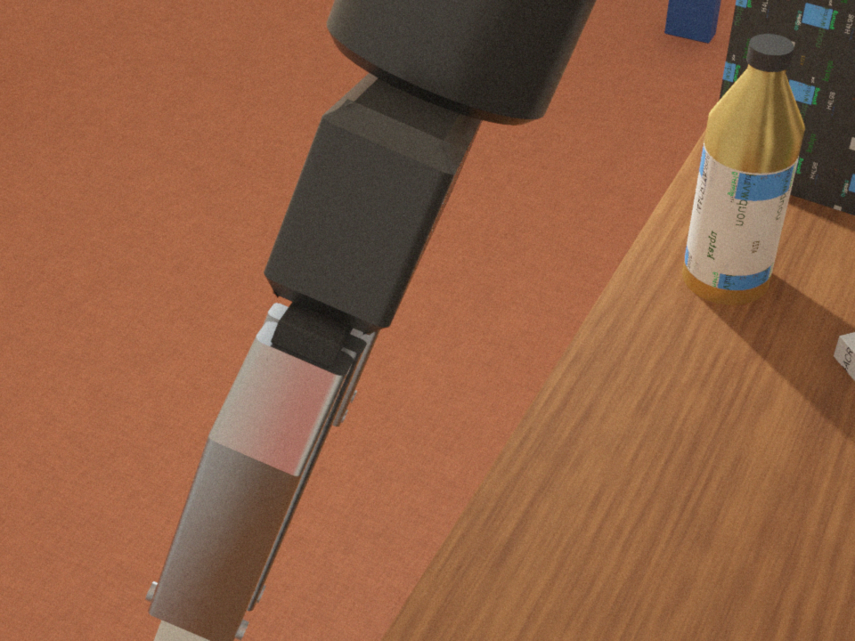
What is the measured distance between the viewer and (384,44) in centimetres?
26.7

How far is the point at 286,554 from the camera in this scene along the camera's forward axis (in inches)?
71.42

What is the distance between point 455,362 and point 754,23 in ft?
3.915

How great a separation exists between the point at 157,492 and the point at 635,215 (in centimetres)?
109.5

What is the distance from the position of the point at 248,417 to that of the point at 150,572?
5.321 ft

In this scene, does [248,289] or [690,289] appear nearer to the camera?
[690,289]

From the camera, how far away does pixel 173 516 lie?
1.869 meters

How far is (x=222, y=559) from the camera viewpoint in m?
0.263

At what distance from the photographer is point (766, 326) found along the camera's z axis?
935 mm

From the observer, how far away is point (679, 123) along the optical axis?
269.0cm

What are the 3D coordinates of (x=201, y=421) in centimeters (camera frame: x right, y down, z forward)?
(-37.1, 16.6, 201.9)

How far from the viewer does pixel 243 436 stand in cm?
24.8

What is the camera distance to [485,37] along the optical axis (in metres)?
0.262

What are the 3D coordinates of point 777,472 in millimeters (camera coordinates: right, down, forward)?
(235, 102, 825)

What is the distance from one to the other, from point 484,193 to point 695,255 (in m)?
1.566

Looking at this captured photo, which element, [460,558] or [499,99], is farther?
[460,558]

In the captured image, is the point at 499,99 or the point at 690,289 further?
the point at 690,289
